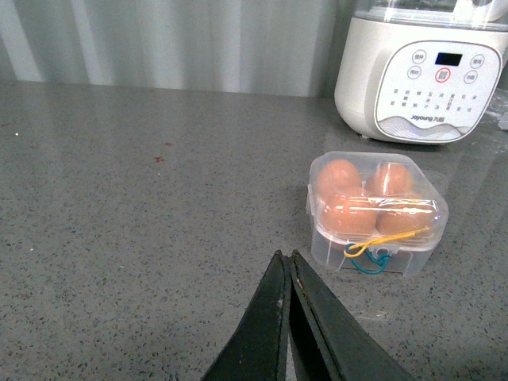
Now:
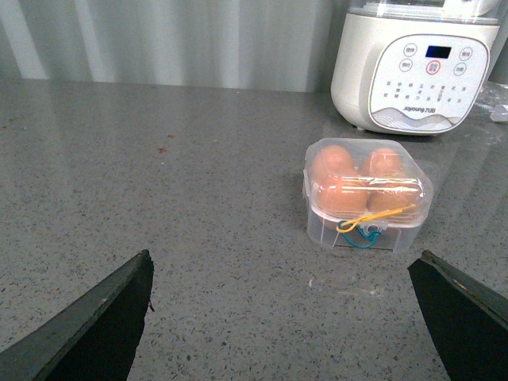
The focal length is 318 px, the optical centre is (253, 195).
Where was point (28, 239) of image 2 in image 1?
[12, 259]
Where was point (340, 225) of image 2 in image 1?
[348, 249]
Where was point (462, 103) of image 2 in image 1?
[472, 112]
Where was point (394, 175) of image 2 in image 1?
[406, 195]
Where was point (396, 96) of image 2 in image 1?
[403, 104]
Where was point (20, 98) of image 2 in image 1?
[14, 102]
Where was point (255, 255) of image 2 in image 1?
[256, 279]
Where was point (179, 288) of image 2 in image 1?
[174, 318]
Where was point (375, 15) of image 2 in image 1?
[383, 20]
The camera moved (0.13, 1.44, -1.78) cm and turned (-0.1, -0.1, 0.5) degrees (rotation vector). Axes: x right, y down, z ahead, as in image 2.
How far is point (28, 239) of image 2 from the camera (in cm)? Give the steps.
Match in image 1: (12, 259)
Lens distortion: small
With the camera's turn undone = (12, 259) rotated by (0.1, 0.1, -0.5) degrees = (14, 260)
Parallax in y = 260 - 239 = 21 px
Pixels from centre = 260 - 195 = 65 px
Depth = (focal length * move down - pixels from centre * move ahead) / parallax = (318 * 1.44 - 65 * (-1.78)) / 21 = (457.92 - (-115.7)) / 21 = 573.62 / 21 = 27.3 cm
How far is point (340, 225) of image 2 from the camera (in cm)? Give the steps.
Match in image 1: (348, 249)
Lens distortion: small
With the camera's turn undone = (348, 249) rotated by (0.1, 0.1, -0.5) degrees = (349, 248)
Parallax in y = 248 - 225 = 23 px
Pixels from centre = 248 - 195 = 53 px
Depth = (focal length * move down - pixels from centre * move ahead) / parallax = (318 * 1.44 - 53 * (-1.78)) / 23 = (457.92 - (-94.34)) / 23 = 552.26 / 23 = 24.0 cm
